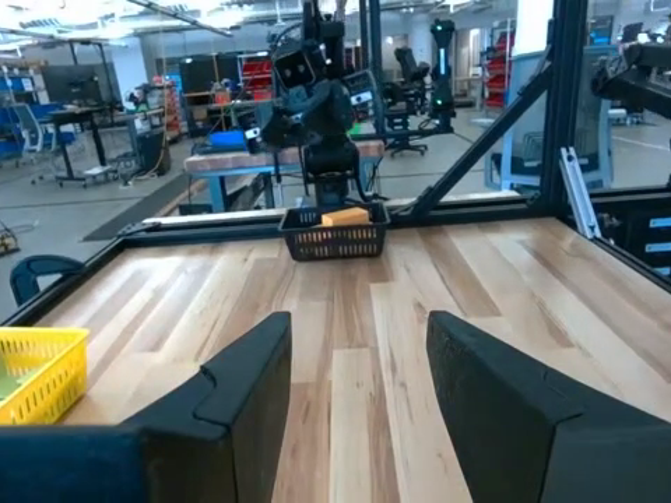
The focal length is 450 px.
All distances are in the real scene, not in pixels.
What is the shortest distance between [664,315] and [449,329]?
0.478 m

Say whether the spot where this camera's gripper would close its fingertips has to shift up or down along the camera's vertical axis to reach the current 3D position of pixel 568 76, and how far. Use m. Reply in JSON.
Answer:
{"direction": "up", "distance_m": 0.283}

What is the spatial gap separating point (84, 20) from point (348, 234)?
4720mm

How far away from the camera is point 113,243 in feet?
2.562

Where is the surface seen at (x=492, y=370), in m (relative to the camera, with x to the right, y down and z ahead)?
(0.026, 0.020, 0.075)

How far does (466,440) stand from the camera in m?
0.086

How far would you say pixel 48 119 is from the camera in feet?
13.943

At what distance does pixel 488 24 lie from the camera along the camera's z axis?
406.4cm

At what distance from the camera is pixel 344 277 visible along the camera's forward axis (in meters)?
0.608

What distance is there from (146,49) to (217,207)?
10.826 ft

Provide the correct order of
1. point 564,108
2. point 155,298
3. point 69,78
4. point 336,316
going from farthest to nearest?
1. point 69,78
2. point 564,108
3. point 155,298
4. point 336,316

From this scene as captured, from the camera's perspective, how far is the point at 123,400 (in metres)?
0.397

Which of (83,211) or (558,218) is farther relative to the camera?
(83,211)

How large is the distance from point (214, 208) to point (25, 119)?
3479 millimetres

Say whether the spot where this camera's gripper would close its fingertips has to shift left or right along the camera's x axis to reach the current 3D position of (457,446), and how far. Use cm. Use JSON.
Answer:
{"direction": "right", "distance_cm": 1.7}

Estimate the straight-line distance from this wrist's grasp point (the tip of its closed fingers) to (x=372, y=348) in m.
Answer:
0.344

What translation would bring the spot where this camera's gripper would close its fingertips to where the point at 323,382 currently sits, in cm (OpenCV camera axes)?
(-1.8, 9.6, 29.2)

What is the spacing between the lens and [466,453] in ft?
0.282

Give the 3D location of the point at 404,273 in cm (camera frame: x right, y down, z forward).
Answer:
(9.2, 2.9, 60.8)

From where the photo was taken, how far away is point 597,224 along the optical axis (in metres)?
0.676

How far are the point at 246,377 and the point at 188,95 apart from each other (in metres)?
4.818

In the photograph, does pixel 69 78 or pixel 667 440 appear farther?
pixel 69 78

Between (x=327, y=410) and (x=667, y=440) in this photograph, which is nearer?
(x=667, y=440)

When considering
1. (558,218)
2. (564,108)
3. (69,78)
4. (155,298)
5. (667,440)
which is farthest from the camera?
(69,78)

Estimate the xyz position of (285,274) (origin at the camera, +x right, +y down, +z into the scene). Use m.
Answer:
(-0.070, 0.032, 0.634)

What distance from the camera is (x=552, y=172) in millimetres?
737

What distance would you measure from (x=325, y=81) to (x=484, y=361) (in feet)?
1.737
